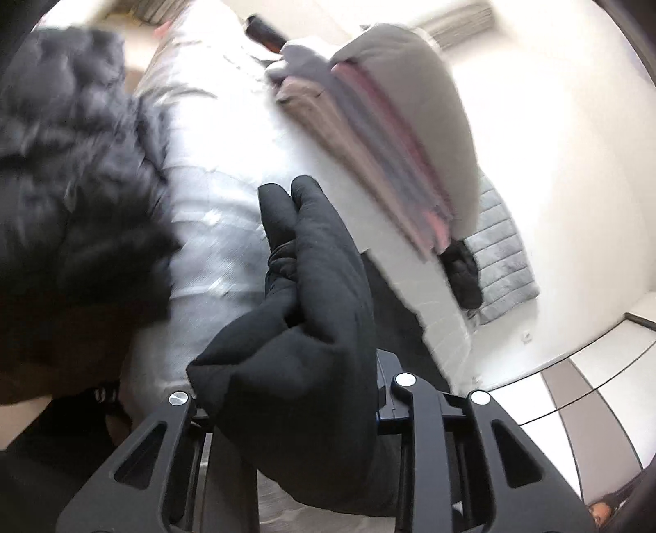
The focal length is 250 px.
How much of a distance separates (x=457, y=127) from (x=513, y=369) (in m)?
2.133

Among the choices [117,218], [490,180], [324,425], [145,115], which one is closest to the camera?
[324,425]

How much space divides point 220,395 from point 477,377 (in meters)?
2.480

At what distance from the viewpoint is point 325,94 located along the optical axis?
0.569 m

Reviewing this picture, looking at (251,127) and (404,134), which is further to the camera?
(404,134)

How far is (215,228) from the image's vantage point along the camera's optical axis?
0.222 metres

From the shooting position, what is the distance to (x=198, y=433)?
66 millimetres

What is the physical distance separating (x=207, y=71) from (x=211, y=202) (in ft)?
1.130

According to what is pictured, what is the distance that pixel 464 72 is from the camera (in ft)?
5.628

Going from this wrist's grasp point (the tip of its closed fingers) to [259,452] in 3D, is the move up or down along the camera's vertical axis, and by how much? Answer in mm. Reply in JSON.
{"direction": "down", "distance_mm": 24}

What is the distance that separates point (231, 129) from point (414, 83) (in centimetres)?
51.9

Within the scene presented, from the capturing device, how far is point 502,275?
5.628ft

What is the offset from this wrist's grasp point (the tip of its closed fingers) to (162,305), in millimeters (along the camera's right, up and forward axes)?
(-123, 7, 30)

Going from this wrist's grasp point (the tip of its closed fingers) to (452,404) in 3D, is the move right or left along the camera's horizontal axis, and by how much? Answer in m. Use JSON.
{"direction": "right", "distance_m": 0.044}

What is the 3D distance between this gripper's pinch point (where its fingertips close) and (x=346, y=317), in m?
0.047

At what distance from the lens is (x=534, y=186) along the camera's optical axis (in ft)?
5.030

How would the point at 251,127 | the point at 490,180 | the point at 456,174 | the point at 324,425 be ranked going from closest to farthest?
the point at 324,425, the point at 251,127, the point at 456,174, the point at 490,180

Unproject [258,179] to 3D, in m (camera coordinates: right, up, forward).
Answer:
(-0.091, 0.120, 0.316)

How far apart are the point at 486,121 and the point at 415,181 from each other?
1806 mm

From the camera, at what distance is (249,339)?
86mm

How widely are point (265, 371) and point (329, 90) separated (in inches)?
28.55

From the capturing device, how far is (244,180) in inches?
11.29

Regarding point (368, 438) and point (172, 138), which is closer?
point (368, 438)

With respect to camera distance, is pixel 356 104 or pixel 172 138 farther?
pixel 356 104

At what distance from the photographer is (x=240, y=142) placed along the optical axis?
31.9cm

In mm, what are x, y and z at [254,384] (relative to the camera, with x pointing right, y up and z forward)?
(-21, -34, 68)

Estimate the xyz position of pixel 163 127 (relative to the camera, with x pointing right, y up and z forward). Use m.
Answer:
(-0.188, 0.164, 0.214)
